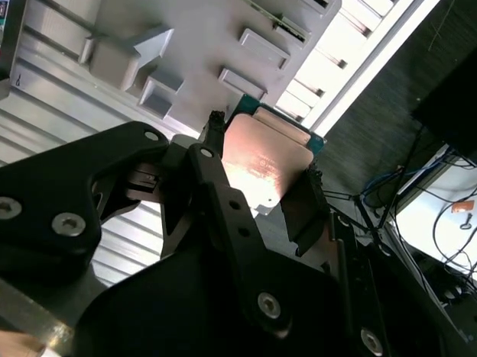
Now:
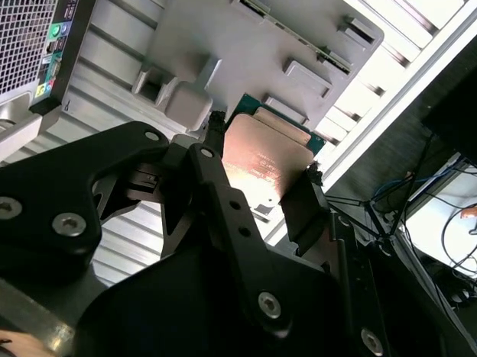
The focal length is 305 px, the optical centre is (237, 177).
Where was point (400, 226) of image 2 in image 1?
[391, 221]
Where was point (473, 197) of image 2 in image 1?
[463, 191]
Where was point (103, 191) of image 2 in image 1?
on the gripper
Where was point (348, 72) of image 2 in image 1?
[303, 40]
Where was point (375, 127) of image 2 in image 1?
[339, 102]
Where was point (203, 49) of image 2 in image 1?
[155, 18]
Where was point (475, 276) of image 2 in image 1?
[467, 271]
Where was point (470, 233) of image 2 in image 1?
[461, 227]
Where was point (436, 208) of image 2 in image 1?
[427, 202]
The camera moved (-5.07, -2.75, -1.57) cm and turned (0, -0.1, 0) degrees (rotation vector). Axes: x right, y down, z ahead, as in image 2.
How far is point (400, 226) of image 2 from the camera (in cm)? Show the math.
Same point in image 1: (391, 221)
Lens distortion: small
Without the rotation = (391, 221) rotated by (0, 0.1, 0) degrees = (392, 221)
Parallax in x = 392 - 400 = -8 px, too small to triangulate
Estimated depth: about 116.3 cm
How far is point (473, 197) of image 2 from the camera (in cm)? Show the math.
Same point in image 1: (463, 191)
Lens distortion: small
Without the rotation = (463, 191) rotated by (0, 0.1, 0) degrees = (464, 191)
Parallax in x = 464 - 473 = -9 px, too small to triangulate
Estimated depth: about 127.4 cm
